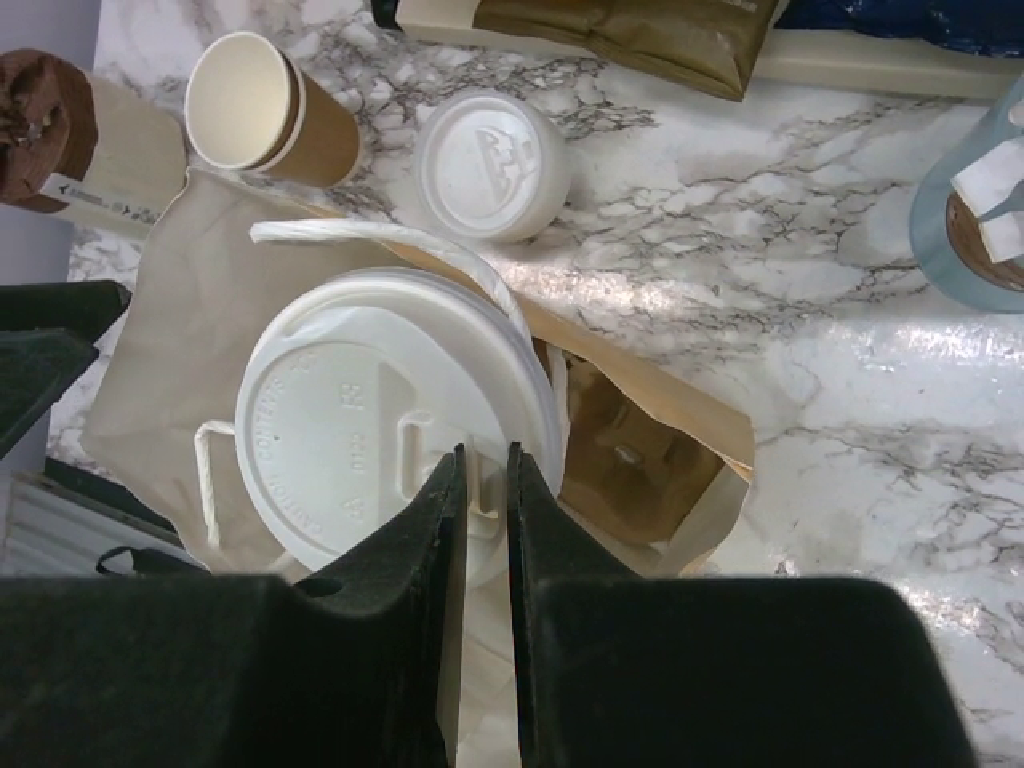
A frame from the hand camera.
In the photo, is the loose white lid further right or further left than the open tan cup?
a. left b. right
b. right
Does the width of the loose white lid exceed 20cm?
a. Yes b. No
b. No
